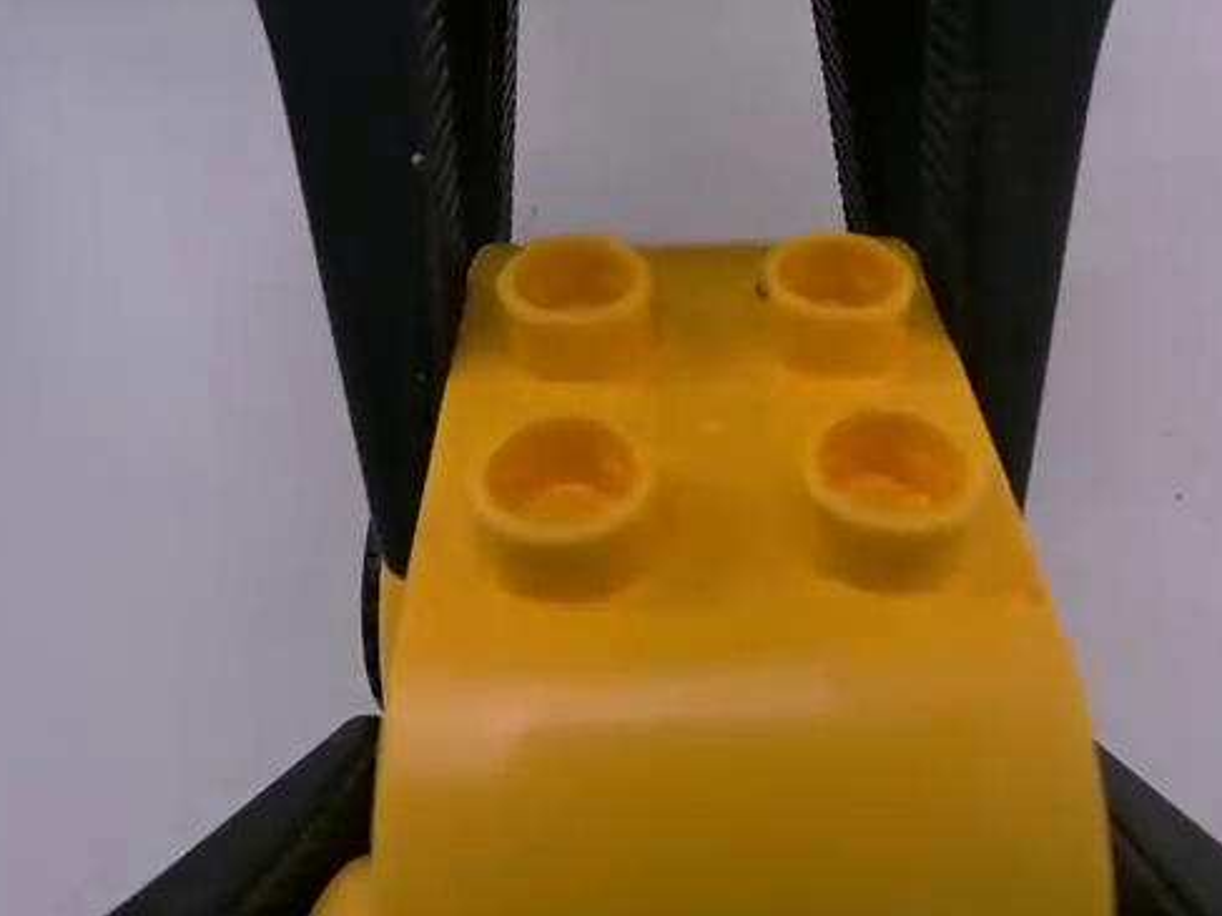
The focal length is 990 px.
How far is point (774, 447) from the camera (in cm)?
6.6
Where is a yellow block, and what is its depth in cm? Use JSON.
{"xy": [736, 729], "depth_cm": 5.2}
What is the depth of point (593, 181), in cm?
18.8
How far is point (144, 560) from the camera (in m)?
0.13
